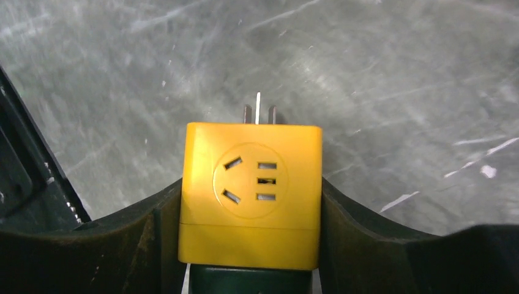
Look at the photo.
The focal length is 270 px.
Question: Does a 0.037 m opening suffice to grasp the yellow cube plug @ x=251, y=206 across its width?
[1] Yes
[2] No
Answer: 2

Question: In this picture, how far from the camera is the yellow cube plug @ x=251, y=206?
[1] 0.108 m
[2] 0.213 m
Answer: 1

